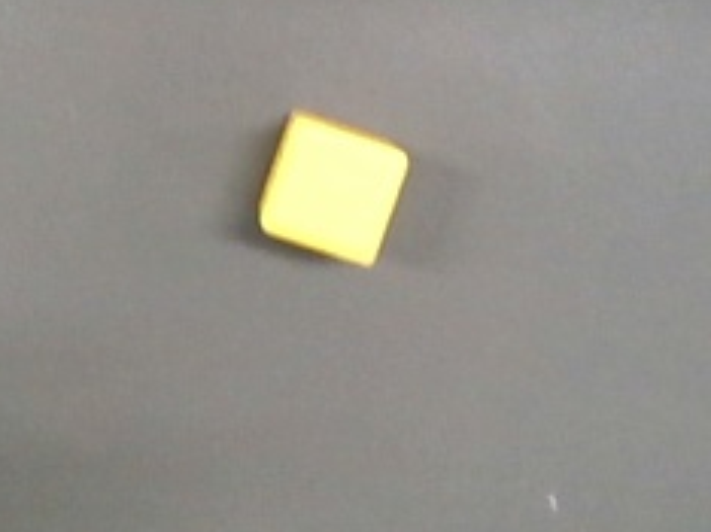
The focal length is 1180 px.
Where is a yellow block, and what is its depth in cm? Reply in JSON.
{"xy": [332, 186], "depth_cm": 49.3}
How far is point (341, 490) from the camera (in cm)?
56.4
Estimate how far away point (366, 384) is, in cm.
55.7
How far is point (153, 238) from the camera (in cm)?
54.8
